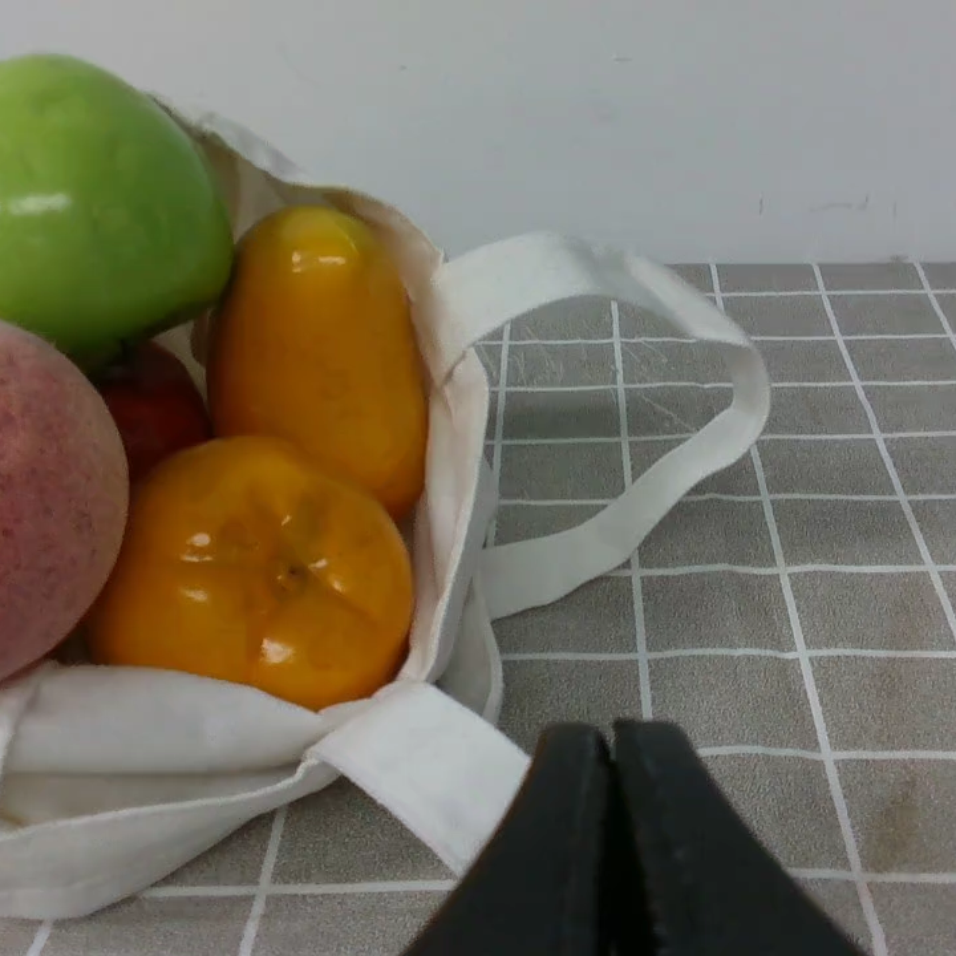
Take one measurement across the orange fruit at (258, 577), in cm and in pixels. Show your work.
Physical size ≈ 6.1 cm
Endpoints: (236, 682), (288, 444)
Size in the image = sqrt((288 - 236)^2 + (682 - 444)^2) = 244 px
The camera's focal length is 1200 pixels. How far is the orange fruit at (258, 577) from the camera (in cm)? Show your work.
Distance from the camera = focal length * physical size / size in the image = 1200 * 6.1 / 244 = 30.0 cm
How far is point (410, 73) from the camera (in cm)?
54.9
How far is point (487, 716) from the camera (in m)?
0.310
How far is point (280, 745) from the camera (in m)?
0.276
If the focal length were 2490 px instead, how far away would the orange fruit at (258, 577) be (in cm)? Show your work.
Distance from the camera = focal length * physical size / size in the image = 2490 * 6.1 / 244 = 62.2 cm
